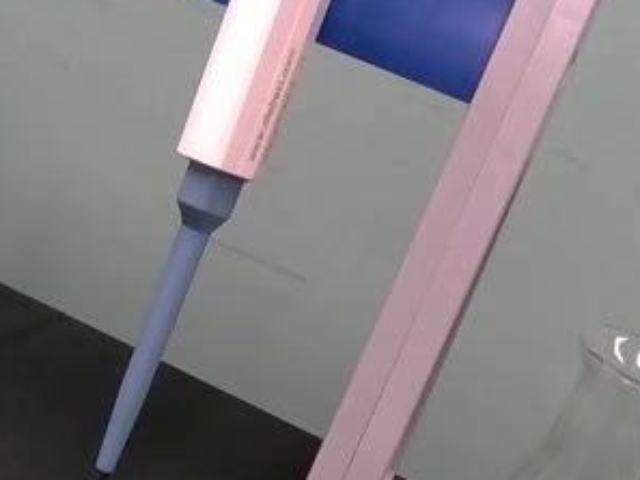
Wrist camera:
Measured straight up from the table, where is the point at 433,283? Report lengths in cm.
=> 15.5
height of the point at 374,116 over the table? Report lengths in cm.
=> 12.5
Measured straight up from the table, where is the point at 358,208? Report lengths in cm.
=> 5.4
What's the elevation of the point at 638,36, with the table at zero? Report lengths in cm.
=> 24.2
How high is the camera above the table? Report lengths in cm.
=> 23.2
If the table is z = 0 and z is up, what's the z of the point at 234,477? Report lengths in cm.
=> 0.0
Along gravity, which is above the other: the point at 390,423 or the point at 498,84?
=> point at 498,84
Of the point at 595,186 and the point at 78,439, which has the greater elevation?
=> point at 595,186
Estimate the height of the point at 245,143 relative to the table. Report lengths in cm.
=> 17.5
